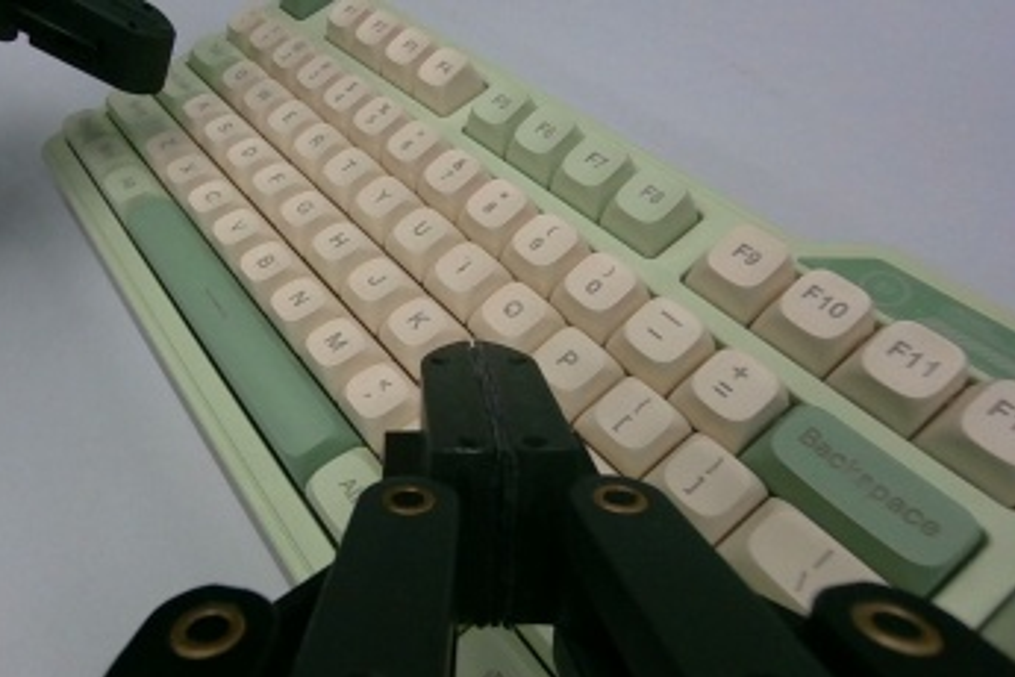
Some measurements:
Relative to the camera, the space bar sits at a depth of 0.170 m.
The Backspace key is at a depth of 0.114 m.
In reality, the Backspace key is 0.017 m wide.
